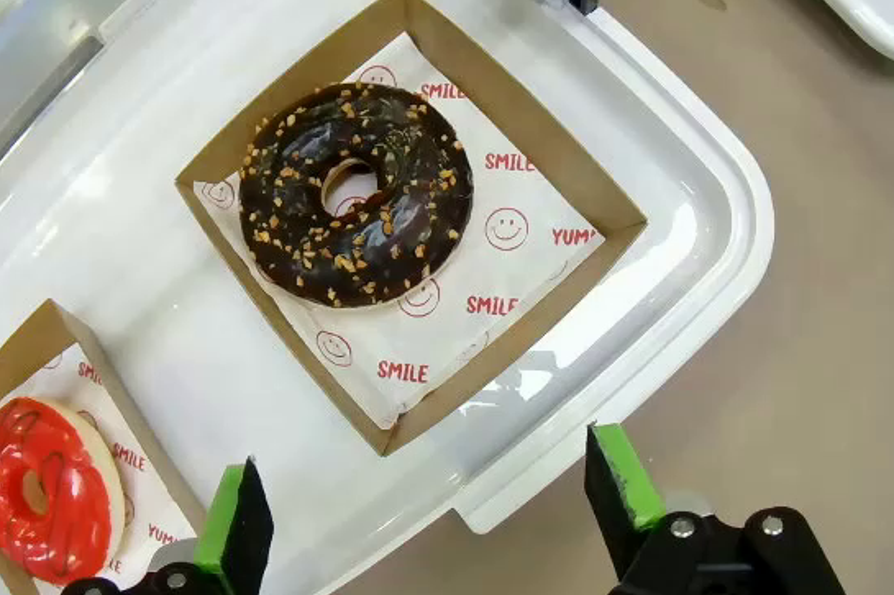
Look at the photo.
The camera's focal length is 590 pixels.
The cardboard box at 540,136 is approximately 0.134 m in width.
To fit around the chocolate donut at 361,258, the fingers should spread 0.089 m.
Going straight from the cardboard box at 540,136 to the red-glazed donut at 63,545 covers 0.278 m.
